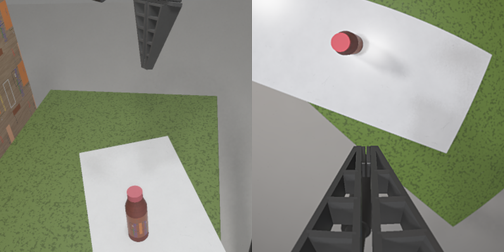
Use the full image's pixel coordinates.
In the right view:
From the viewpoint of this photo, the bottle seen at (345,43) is 31.1 centimetres away.
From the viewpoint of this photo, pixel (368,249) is 186.2 centimetres away.
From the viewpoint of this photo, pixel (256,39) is 43.1 centimetres away.
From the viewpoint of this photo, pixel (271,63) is 45.0 centimetres away.
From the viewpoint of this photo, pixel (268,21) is 41.6 centimetres away.
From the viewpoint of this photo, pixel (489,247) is 183.5 centimetres away.
